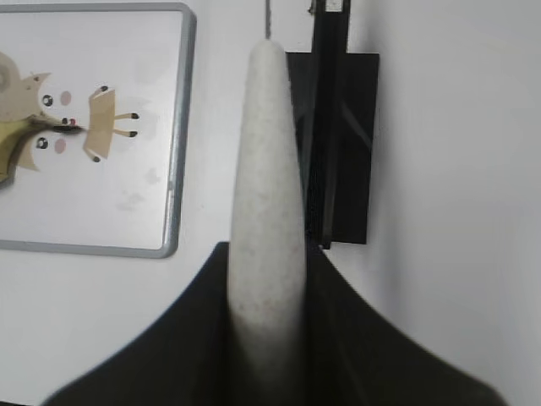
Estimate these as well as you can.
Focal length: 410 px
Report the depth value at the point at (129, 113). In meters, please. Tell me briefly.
Measured from the camera, the point at (129, 113) is 0.366 meters away.
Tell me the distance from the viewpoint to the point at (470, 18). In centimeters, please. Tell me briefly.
The distance from the camera to the point at (470, 18) is 33.9 centimeters.
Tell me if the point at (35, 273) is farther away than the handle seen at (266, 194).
yes
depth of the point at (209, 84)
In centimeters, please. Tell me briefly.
The point at (209, 84) appears at a camera distance of 36.4 centimeters.
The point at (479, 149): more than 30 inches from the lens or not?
no
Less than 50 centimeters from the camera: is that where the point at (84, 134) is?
yes
